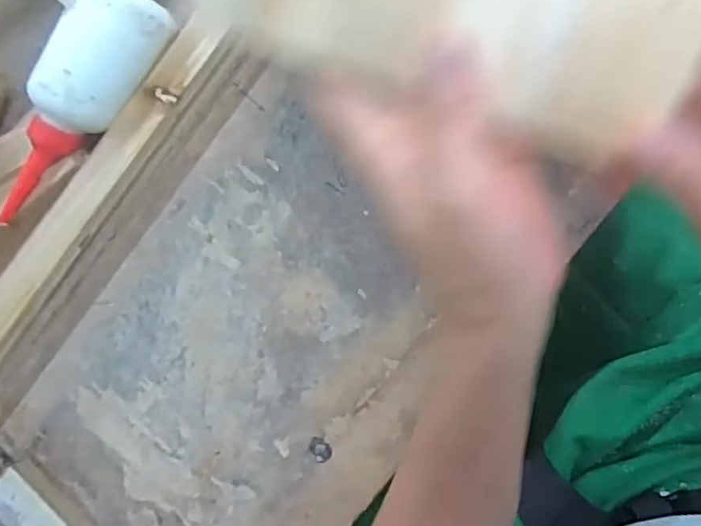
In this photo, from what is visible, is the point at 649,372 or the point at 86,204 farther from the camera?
the point at 86,204

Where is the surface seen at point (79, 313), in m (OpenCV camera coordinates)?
(-0.181, 0.032, 0.481)

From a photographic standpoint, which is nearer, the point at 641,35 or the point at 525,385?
the point at 641,35

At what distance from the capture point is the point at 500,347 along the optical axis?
0.241 m

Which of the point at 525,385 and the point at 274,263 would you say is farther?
the point at 274,263

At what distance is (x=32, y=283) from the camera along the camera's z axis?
46.0 centimetres

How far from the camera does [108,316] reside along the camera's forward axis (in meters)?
0.471

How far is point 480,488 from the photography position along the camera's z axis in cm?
28.2

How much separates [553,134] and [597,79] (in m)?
0.027

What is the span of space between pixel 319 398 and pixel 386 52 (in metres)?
0.253

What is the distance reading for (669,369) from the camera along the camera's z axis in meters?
0.398

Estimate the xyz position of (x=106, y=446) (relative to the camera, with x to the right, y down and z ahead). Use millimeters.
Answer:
(-156, 120, 469)

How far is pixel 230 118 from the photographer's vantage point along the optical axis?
44.8 cm

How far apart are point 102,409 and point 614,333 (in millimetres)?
371

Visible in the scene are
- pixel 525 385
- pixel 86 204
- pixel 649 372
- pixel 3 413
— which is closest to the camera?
pixel 525 385

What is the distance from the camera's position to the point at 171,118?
1.431 ft

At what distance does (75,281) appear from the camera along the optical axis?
47.1cm

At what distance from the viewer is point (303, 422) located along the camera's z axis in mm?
421

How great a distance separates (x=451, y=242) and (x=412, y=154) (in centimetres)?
3.5

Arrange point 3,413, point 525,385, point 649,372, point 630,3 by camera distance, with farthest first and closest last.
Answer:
point 3,413 → point 649,372 → point 525,385 → point 630,3

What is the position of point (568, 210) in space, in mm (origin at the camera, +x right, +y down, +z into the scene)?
(140, -33, 367)

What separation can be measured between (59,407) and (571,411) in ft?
1.162

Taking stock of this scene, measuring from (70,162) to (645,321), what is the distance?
0.428m
